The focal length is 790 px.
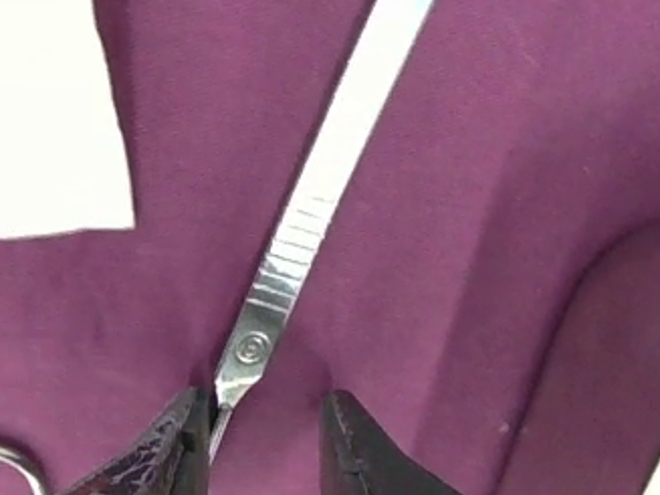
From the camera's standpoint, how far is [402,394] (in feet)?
0.513

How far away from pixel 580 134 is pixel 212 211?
0.066 metres

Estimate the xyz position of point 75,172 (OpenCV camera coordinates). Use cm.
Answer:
(-4.0, -1.2, 12.2)

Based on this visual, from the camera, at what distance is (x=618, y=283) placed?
0.147 m

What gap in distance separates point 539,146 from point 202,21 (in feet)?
0.204

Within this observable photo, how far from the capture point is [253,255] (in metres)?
0.137

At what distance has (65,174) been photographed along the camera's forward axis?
122mm

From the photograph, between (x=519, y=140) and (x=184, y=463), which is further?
(x=519, y=140)

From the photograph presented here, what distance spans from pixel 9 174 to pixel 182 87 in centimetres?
3.0

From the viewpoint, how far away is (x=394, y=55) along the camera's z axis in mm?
128

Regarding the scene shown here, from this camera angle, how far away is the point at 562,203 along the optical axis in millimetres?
148

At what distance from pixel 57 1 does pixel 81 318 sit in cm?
5.2

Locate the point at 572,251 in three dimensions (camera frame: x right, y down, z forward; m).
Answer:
(0.046, 0.001, 0.153)

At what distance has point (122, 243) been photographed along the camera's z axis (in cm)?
13.0

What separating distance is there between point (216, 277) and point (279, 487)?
0.162ft

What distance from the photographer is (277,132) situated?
0.129 metres

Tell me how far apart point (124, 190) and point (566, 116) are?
77 millimetres

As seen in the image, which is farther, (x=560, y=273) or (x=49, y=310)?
(x=560, y=273)

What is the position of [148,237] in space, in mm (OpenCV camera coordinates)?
(-30, -2, 131)

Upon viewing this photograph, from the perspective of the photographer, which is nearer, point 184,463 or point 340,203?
point 184,463

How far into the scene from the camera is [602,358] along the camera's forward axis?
0.142 metres
